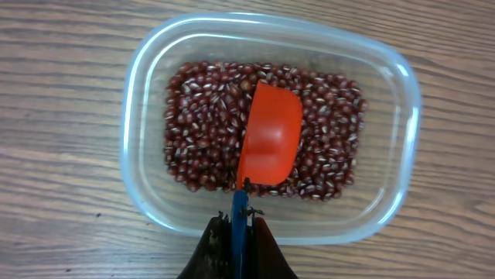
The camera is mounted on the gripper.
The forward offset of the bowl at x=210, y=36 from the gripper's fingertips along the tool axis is 5 in.
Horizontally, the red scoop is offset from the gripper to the right.
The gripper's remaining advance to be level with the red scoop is 2 in.
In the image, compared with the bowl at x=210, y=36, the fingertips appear lower.
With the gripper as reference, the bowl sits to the left.
